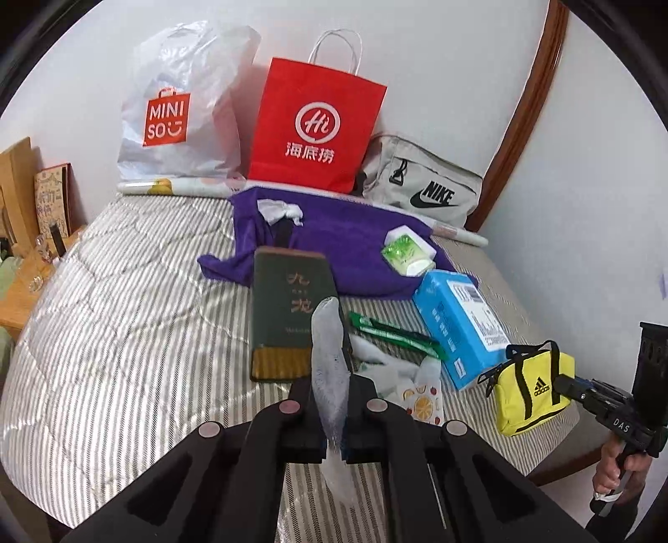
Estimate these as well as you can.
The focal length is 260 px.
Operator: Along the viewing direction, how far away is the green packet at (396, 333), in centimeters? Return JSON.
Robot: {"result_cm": 29.1}
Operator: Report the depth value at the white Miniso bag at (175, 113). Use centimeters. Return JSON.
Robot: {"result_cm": 28.7}
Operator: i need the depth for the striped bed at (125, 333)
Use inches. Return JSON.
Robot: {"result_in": 7.7}
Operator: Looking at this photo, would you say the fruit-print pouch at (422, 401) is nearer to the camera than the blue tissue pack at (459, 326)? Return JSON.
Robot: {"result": true}
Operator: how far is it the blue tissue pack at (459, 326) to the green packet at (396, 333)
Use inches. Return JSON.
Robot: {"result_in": 3.0}
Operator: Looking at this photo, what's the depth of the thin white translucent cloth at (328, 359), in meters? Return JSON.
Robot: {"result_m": 0.098}
